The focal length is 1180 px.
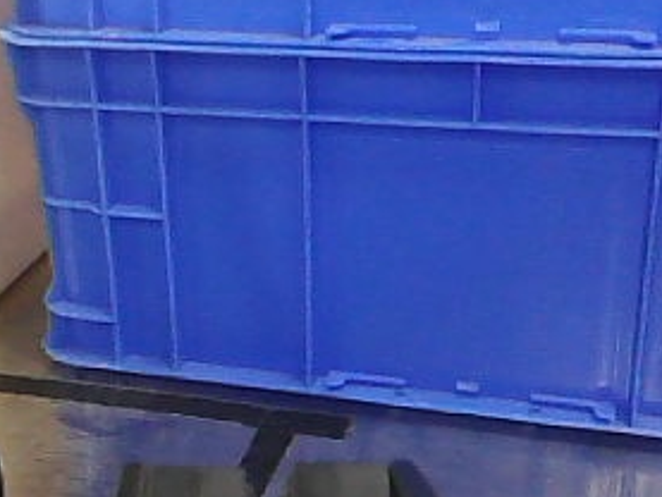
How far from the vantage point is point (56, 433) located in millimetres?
512

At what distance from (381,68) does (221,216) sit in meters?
0.100

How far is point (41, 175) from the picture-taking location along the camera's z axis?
530 millimetres

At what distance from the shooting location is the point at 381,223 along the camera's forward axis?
498 millimetres

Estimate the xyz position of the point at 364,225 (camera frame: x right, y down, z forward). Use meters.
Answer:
(0.014, -0.010, 0.500)

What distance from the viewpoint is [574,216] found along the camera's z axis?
1.566ft

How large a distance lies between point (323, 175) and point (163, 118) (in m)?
0.073

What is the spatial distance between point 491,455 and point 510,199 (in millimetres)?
106

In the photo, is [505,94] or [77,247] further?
[77,247]

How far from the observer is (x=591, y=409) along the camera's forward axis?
50.8cm

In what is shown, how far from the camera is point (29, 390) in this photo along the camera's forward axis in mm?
547

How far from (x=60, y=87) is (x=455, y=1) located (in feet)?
0.571

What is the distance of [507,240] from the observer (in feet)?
1.600

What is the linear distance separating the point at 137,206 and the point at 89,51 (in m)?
0.073

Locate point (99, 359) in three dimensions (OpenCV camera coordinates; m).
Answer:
(-0.110, 0.053, 0.557)

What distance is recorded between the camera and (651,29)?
442 millimetres

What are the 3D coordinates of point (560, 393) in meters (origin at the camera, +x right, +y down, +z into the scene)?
(0.097, 0.061, 0.510)

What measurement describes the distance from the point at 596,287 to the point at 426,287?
0.226 ft

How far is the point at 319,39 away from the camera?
469 millimetres
